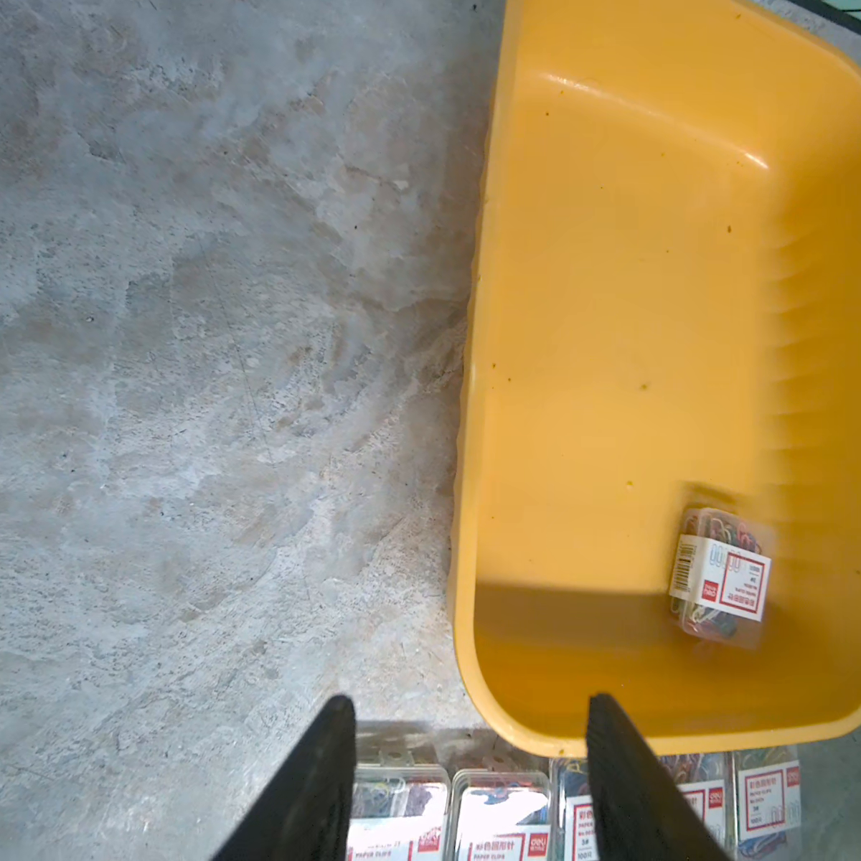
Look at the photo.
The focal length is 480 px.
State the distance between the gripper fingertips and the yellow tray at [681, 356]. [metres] 0.273 metres
